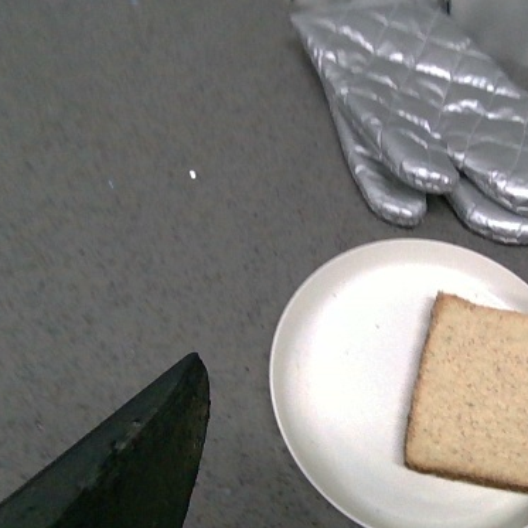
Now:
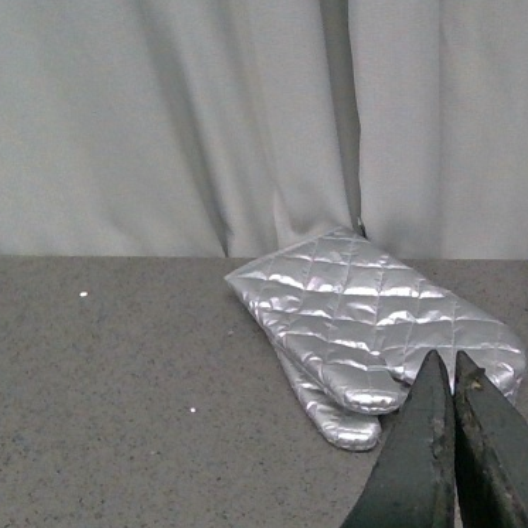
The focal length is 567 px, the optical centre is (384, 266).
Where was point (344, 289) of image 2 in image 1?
[416, 64]
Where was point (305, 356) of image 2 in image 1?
[365, 116]
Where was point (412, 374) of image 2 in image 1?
[472, 165]
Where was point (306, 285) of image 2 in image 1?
[376, 48]
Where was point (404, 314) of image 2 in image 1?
[474, 105]
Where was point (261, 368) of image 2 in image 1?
[312, 123]
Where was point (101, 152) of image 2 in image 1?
out of view
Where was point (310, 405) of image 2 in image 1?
[359, 169]
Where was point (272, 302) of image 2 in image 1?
[338, 55]
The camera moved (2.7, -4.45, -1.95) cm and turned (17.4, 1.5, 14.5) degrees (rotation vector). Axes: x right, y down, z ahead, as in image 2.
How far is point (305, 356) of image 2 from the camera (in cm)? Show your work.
Match in image 1: (365, 116)
Lens distortion: small
With the camera's turn undone = (365, 116) rotated by (-17.4, -1.5, -14.5) degrees = (336, 301)
Disparity in y = 301 - 356 = -55 px
Pixels from centre = 301 - 266 = 35 px
Depth = (focal length * move down - pixels from centre * move ahead) / disparity = (567 * (-4.45) - 35 * (-1.95)) / (-55) = (-2523.15 - (-68.25)) / (-55) = -2454.9 / (-55) = 44.6 cm
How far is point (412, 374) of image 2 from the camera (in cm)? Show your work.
Match in image 1: (472, 165)
Lens distortion: small
With the camera's turn undone = (472, 165) rotated by (-17.4, -1.5, -14.5) degrees = (450, 320)
Disparity in y = 320 - 374 = -54 px
Pixels from centre = 320 - 266 = 54 px
Depth = (focal length * move down - pixels from centre * move ahead) / disparity = (567 * (-4.45) - 54 * (-1.95)) / (-54) = (-2523.15 - (-105.3)) / (-54) = -2417.85 / (-54) = 44.8 cm
